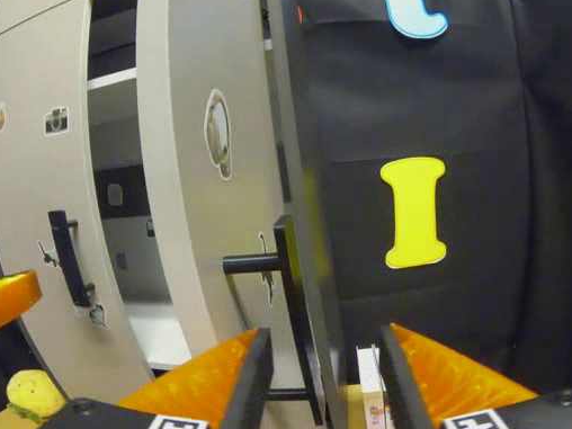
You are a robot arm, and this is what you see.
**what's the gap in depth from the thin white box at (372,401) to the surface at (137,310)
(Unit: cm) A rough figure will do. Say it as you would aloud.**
sixteen centimetres

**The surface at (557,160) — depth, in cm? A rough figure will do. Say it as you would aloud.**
fifty-five centimetres

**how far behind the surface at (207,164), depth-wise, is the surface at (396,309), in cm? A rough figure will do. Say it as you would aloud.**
sixty centimetres

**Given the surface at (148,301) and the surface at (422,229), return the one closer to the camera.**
the surface at (148,301)

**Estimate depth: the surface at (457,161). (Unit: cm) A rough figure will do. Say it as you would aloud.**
sixty-five centimetres

